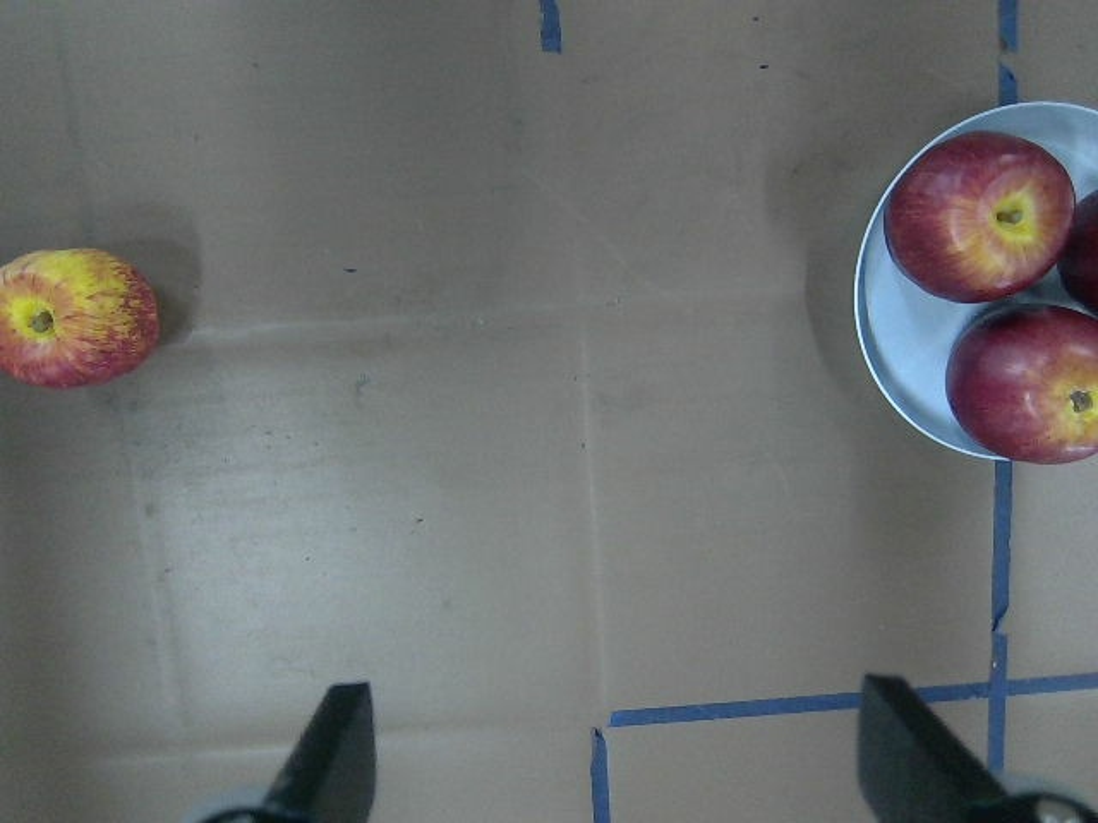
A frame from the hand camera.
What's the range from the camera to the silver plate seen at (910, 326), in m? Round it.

~0.43 m

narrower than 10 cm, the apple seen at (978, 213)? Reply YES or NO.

YES

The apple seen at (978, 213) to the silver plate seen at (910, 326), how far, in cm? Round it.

~8 cm

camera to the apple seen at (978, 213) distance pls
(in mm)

~355 mm

